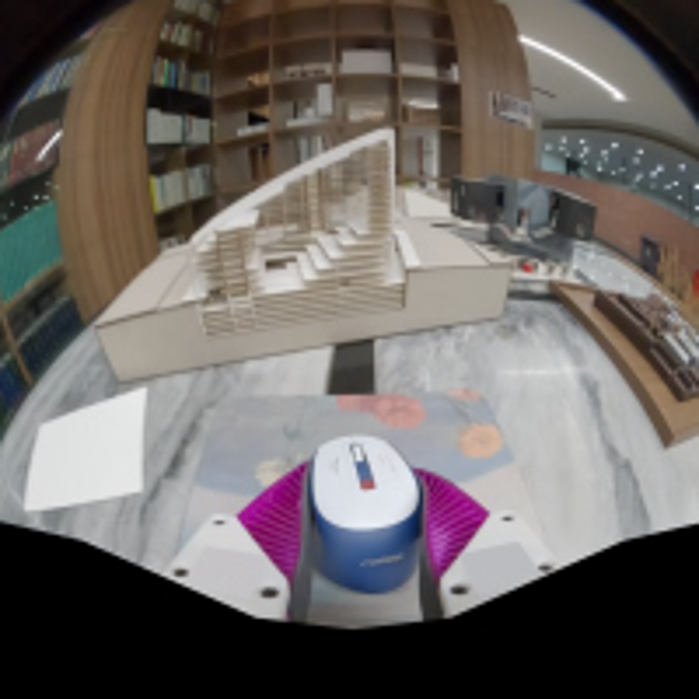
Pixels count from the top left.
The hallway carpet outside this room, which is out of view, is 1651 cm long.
Query: Give the depth of the spot at pixel [389, 235] relative to the camera.
Result: 315 mm.
Query: Tell me the distance between the spot at pixel [372, 155] and the large wooden architectural model at [312, 260].
Result: 138 mm.
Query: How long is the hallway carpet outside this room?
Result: The hallway carpet is 1651 cm long.
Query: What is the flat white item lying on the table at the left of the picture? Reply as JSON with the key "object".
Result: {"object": "sheet of white paper or card"}
Query: Of the large wooden architectural model at [312, 260] and the marbled grey table at [207, 400], which lies nearer to the camera?
Result: The marbled grey table.
Query: How far apart, point to point, are the marbled grey table at [207, 400] and the spot at pixel [498, 138]?
Result: 2877 mm.
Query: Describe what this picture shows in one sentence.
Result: A gripper with purple fingers holds a blue and white container over a marbled table, with an architectural model and bookshelves behind it.
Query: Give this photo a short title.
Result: Gripper at Work on a Tabletop
